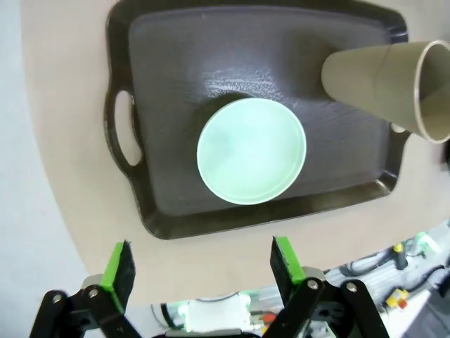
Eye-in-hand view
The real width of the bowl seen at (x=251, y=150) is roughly 116 mm.
